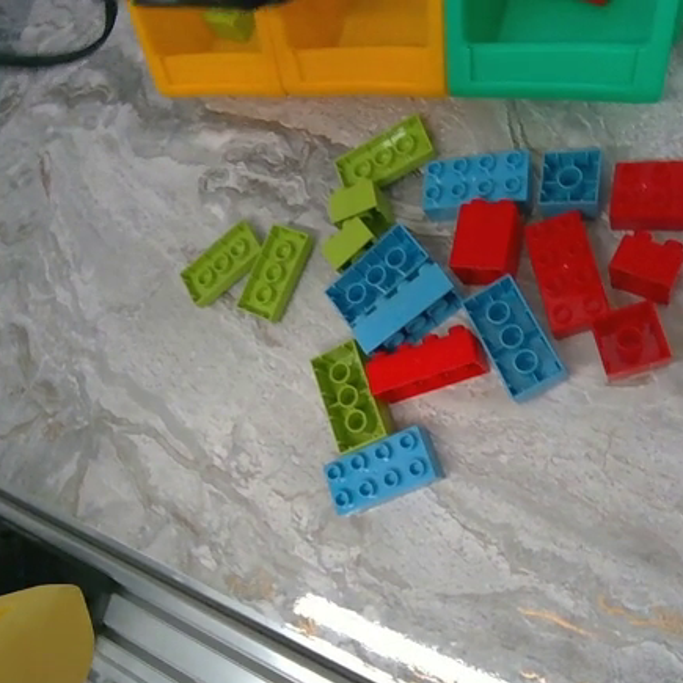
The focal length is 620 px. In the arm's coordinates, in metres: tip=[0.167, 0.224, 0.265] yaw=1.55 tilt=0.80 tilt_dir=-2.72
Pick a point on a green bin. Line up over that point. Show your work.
Green bin: at (555, 71)
Going straight down, the gripper lands at: (586, 558)
Gap right in the image ≈ 0.015 m (measured in the arm's xy plane; from this camera angle, the point appears left of the landing spot)
Gap up in the image ≈ 0.257 m
Image right, in the arm's axes = (cos(yaw), sin(yaw)) = (cos(1.55), sin(1.55)) = (0.021, 1.000)
Image up, in the arm's axes = (-sin(yaw), cos(yaw)) = (-1.000, 0.021)
Move = gap right * image right + gap up * image up = 0.015 * (0.021, 1.000) + 0.257 * (-1.000, 0.021) = (-0.257, 0.020) m
Goal = tip + move = (0.167, 0.224) + (-0.257, 0.020) = (-0.090, 0.244) m
Distance to move = sqrt((-0.257)^2 + 0.020^2) = 0.258 m
Lined up before the move (within 0.02 m)? 0.258 >= 0.02, so no
